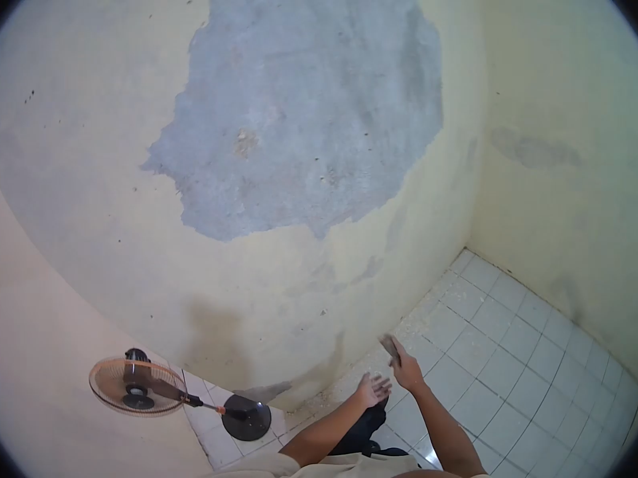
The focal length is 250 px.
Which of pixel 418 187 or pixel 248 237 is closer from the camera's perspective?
pixel 248 237

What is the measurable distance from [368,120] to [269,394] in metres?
1.151

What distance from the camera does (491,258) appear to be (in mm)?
1648

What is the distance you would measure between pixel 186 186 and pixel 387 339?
2.154 feet

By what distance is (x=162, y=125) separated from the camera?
0.333 metres

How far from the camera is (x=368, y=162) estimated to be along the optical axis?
693mm

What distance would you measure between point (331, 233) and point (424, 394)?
0.525 m

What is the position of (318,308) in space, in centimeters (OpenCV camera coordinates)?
(0.0, 25.9, 88.7)

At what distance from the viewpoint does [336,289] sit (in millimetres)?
888

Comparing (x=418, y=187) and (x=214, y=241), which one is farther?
(x=418, y=187)

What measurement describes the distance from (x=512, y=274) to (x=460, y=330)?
0.642m

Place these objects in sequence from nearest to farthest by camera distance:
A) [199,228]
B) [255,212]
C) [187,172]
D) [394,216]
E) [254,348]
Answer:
[187,172] → [199,228] → [255,212] → [254,348] → [394,216]

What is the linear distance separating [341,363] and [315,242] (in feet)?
3.131

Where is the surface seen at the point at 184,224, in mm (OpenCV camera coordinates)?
(-272, -28, 447)

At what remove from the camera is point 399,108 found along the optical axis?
2.214 ft

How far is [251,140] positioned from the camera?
1.495ft

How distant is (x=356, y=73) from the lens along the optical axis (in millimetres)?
526

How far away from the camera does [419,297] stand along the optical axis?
5.423 ft

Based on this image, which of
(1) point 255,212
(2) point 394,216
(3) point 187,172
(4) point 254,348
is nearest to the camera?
(3) point 187,172

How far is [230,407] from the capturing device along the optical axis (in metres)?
1.330

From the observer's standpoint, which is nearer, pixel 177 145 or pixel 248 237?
pixel 177 145

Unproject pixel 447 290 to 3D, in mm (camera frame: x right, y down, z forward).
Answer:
(985, 395, 1675)

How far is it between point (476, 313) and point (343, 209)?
144.0 centimetres
